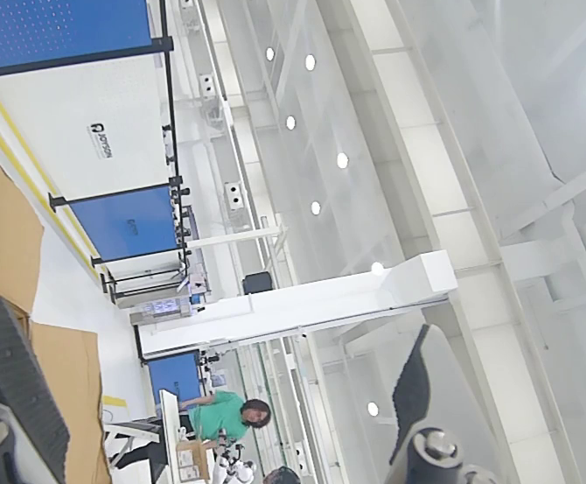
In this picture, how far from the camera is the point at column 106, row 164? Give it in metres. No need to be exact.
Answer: 3.12 m
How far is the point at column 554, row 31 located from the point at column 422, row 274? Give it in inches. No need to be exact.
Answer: 106 in
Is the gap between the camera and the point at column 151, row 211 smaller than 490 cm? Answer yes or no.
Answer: Yes
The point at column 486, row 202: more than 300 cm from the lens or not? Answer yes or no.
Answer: Yes
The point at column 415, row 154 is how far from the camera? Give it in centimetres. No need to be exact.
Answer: 568 cm
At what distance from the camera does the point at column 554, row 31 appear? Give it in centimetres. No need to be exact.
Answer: 468 cm
